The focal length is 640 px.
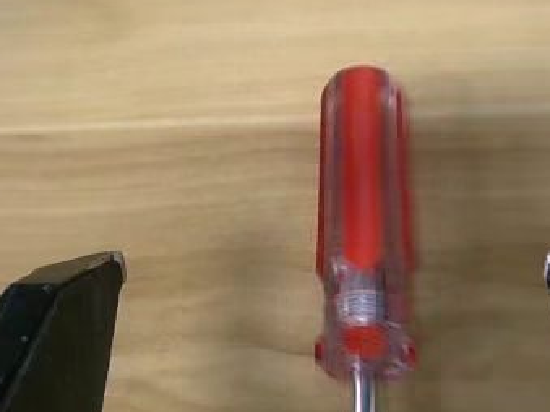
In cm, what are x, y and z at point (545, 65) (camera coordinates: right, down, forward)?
(7.6, -4.0, 18.0)

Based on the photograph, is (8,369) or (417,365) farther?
(417,365)

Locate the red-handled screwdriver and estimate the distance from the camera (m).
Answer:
[365, 231], 0.143 m

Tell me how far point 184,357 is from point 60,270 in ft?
0.218

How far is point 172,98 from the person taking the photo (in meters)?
0.192

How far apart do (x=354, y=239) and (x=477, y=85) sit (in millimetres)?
67

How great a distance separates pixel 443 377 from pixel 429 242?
33 mm

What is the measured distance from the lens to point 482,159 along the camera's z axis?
16.5cm

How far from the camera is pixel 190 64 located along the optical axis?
19.8cm

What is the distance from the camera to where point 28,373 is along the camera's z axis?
6.7cm

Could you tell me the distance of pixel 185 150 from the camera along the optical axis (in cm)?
18.1

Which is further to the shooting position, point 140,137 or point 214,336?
point 140,137

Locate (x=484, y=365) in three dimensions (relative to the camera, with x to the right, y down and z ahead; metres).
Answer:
(0.045, 0.035, 0.137)

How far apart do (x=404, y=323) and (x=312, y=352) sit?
0.023 metres

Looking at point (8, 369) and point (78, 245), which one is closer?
point (8, 369)

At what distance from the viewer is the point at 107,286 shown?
0.096 metres

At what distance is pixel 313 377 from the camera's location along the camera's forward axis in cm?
14.2

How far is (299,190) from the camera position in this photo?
0.554 ft
